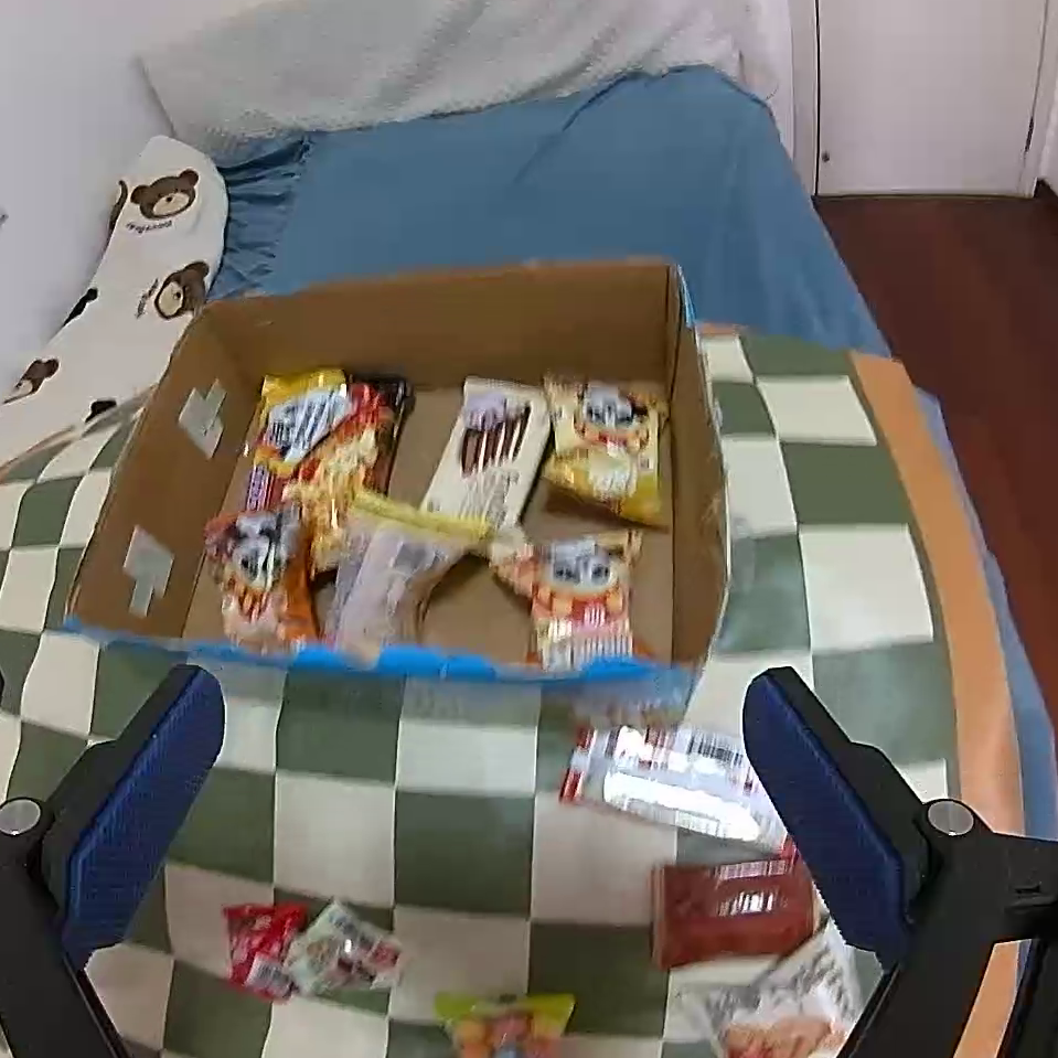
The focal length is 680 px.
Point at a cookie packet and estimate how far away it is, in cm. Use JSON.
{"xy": [255, 553], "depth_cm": 40.5}
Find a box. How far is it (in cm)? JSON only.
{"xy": [568, 319], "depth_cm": 45.2}
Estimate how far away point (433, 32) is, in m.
1.378
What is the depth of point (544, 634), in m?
0.358
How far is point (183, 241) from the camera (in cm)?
134.0
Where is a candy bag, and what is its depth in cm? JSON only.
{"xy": [605, 428], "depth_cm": 43.6}
